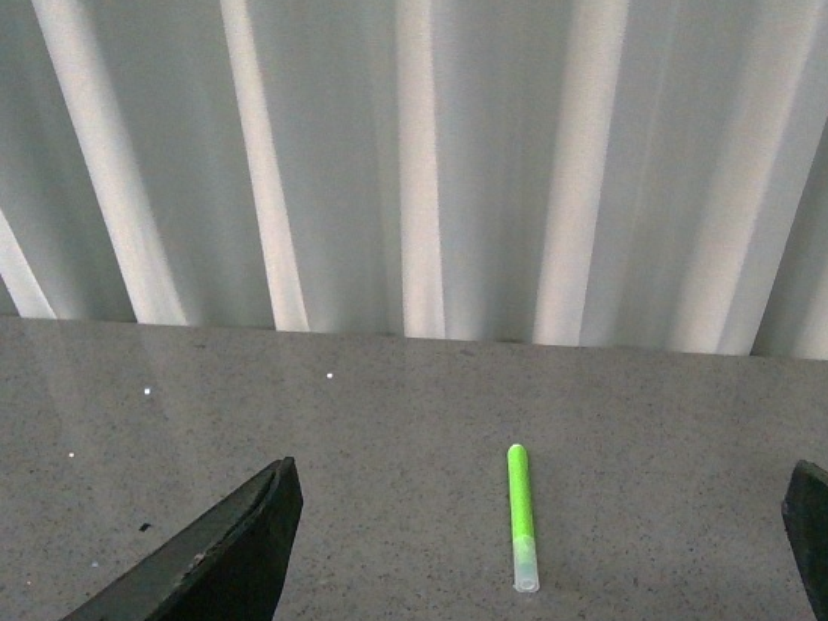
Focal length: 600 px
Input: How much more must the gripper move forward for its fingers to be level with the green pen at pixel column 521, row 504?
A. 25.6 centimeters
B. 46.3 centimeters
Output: A. 25.6 centimeters
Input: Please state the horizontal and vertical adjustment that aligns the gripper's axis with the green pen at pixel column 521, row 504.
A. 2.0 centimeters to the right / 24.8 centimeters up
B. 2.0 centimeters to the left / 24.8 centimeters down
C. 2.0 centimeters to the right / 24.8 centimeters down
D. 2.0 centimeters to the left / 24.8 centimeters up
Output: C. 2.0 centimeters to the right / 24.8 centimeters down
